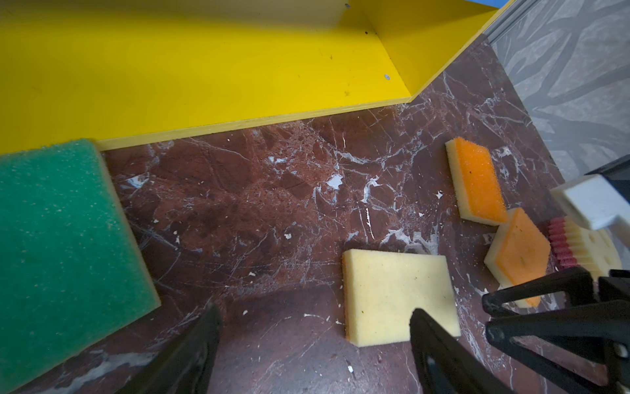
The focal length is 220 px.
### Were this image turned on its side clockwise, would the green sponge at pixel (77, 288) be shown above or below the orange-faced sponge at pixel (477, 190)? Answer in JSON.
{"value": "above"}

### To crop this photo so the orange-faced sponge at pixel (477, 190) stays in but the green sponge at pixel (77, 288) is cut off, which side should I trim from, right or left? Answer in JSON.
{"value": "left"}

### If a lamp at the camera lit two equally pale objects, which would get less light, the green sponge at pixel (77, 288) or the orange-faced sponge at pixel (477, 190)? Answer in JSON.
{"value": "the orange-faced sponge"}

